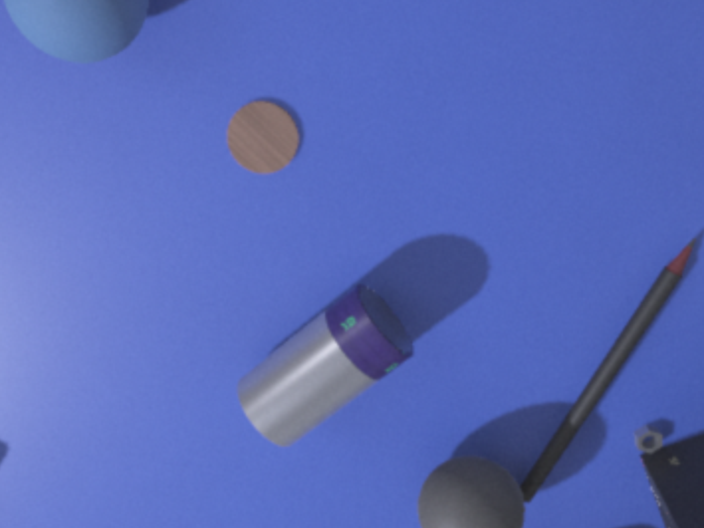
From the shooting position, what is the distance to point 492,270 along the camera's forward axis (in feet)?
0.983

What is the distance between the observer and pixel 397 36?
270mm

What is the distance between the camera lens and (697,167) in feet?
0.933

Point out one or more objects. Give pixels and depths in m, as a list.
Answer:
- ball [470, 509]: 0.294 m
- pen [605, 372]: 0.307 m
- nut [651, 443]: 0.323 m
- coin [262, 137]: 0.281 m
- battery [324, 366]: 0.279 m

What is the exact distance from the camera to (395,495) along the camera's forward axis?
0.338 meters

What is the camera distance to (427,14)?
0.877 ft

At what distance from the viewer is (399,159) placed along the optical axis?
0.934ft

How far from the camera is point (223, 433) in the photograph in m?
0.328

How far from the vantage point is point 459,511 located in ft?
0.966
